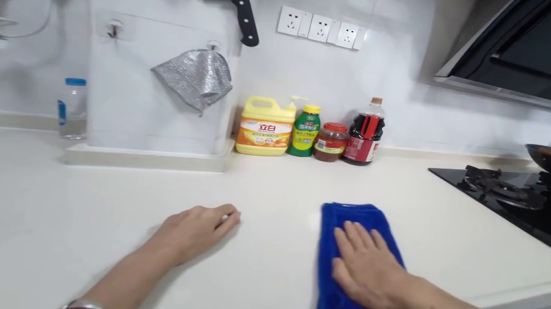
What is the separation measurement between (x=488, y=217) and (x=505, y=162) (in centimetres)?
82.9

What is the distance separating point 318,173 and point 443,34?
2.457ft

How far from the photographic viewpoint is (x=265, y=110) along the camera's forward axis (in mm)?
652

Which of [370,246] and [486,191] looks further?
[486,191]

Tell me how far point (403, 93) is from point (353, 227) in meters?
0.601

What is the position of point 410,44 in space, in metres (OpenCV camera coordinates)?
(0.434, -0.473, 0.589)

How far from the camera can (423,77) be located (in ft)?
2.132

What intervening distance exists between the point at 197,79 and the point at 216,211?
307 millimetres

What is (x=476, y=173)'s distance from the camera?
0.704m

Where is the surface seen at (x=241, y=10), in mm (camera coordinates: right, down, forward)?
(-70, -355, 393)

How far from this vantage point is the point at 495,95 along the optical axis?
696 mm

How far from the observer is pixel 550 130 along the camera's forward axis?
0.866 metres

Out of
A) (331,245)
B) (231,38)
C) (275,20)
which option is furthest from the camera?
(275,20)

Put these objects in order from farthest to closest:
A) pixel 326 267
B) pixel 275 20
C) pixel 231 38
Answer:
pixel 275 20 > pixel 231 38 > pixel 326 267

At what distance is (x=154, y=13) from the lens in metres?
0.422

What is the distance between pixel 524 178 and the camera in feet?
3.380

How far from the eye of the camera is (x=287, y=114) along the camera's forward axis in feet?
2.179

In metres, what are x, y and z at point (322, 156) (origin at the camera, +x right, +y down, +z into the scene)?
(0.154, 0.009, 0.756)

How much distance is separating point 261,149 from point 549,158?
1.039 m

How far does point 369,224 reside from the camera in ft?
1.429

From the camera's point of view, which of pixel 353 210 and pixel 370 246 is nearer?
pixel 370 246

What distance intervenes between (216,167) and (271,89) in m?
0.324
